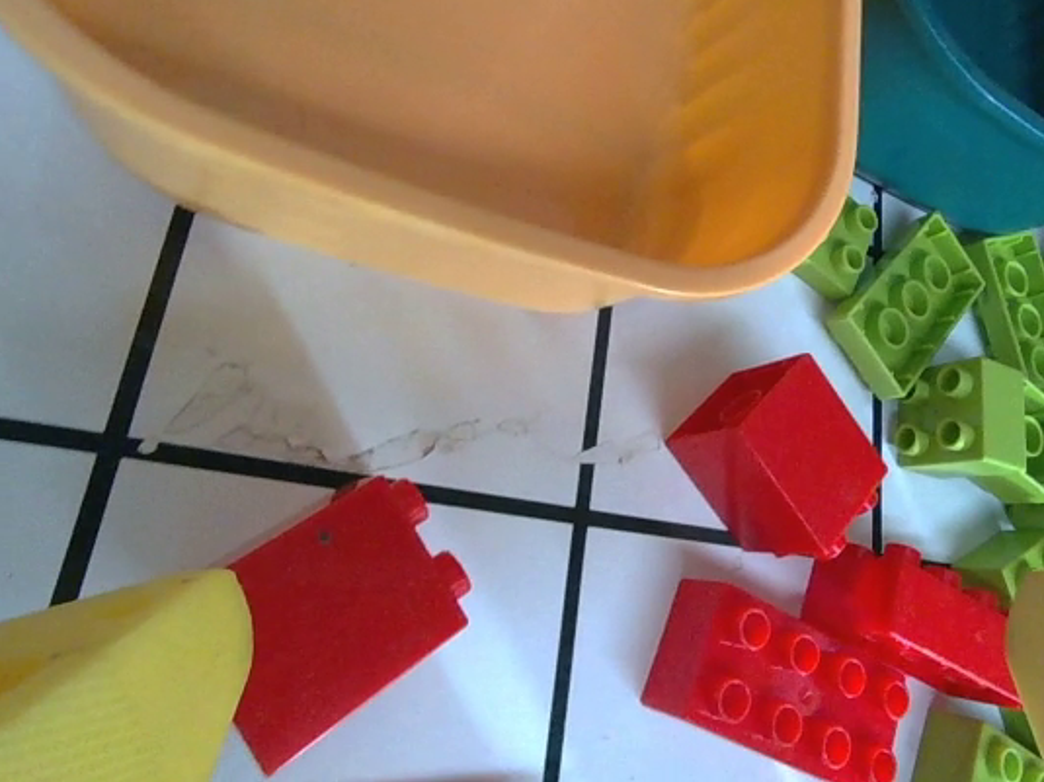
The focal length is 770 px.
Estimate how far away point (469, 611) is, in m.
0.17
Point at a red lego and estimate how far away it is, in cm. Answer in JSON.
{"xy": [777, 453], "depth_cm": 18.2}
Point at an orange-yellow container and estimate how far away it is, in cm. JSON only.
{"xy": [529, 78], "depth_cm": 20.4}
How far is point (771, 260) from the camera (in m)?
0.15
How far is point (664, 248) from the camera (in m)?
0.20
